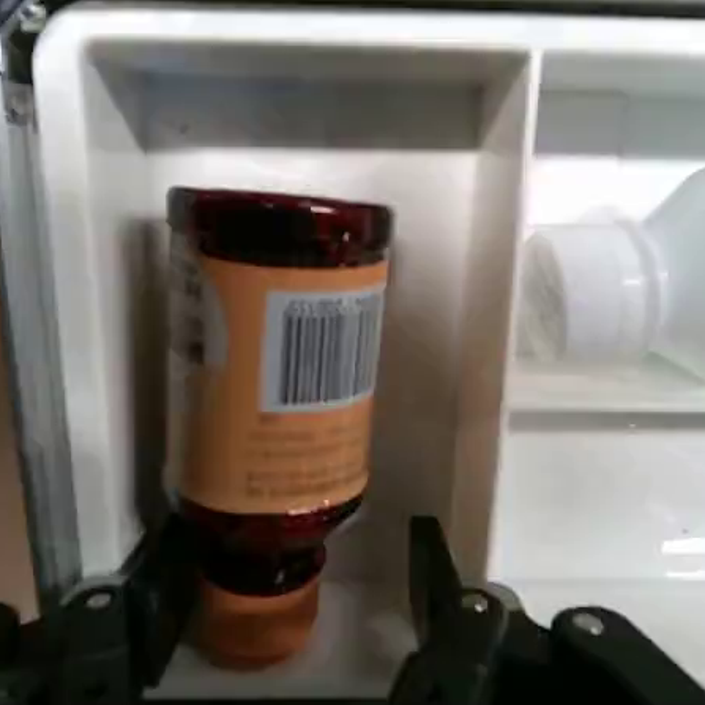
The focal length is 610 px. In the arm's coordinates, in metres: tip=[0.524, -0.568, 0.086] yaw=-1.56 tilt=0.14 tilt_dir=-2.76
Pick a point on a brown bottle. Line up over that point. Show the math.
Brown bottle: at (273, 462)
Spot straight below the gripper: (306, 543)
Gap right in the picture ≈ -0.005 m
Gap up in the picture ≈ 0.038 m
Picture right, in the arm's axes = (cos(yaw), sin(yaw)) = (cos(-1.56), sin(-1.56)) = (0.011, -1.000)
Picture up, in the arm's axes = (-sin(yaw), cos(yaw)) = (1.000, 0.011)
Move = gap right × picture right + gap up × picture up = -0.005 × (0.011, -1.000) + 0.038 × (1.000, 0.011) = (0.038, 0.005) m
New position = tip + move = (0.524, -0.568) + (0.038, 0.005) = (0.562, -0.563) m
Length of the move = √(0.038² + 0.005²) = 0.038 m
Already lined up (within 0.02 m)? 0.038 ≥ 0.02, so no
